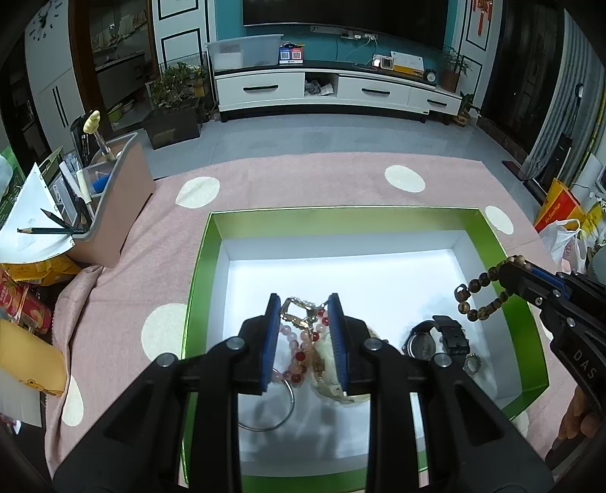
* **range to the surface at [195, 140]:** 133 cm
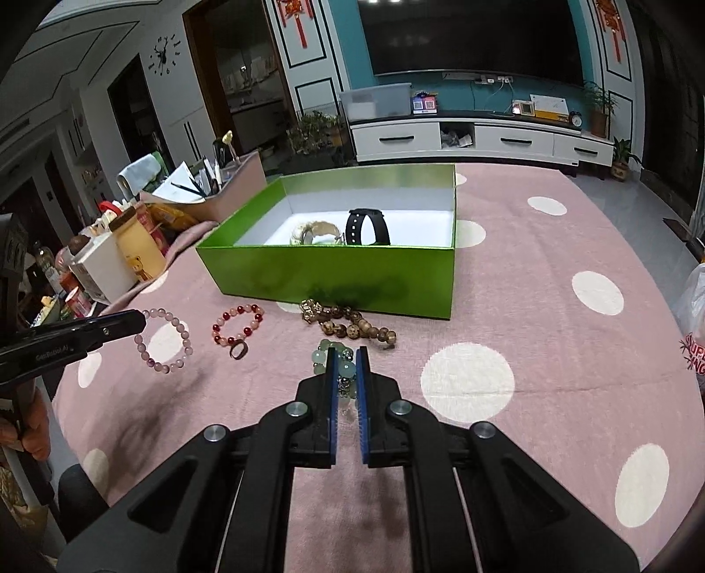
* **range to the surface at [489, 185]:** 41 cm
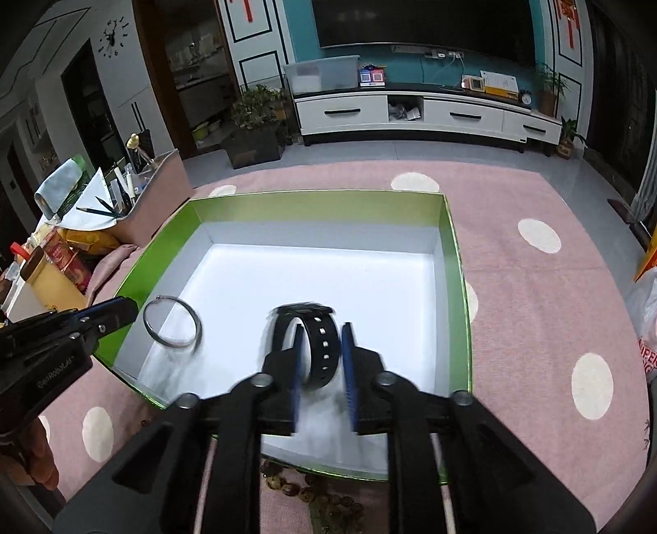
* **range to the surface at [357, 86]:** 133 cm
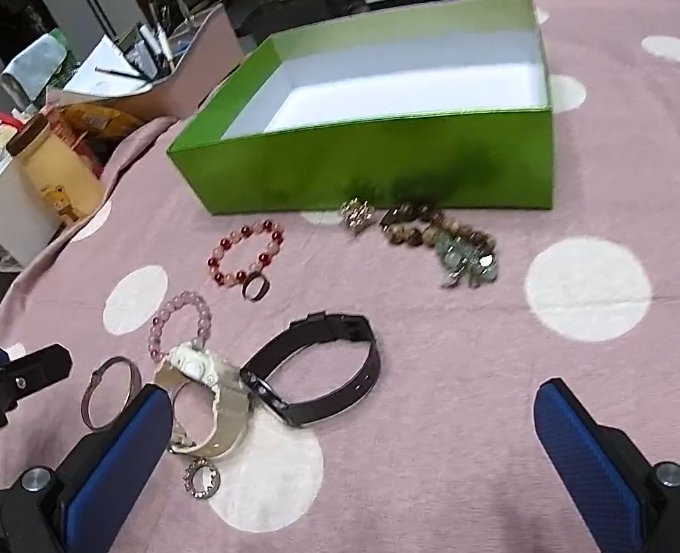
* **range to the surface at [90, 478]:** 7 cm
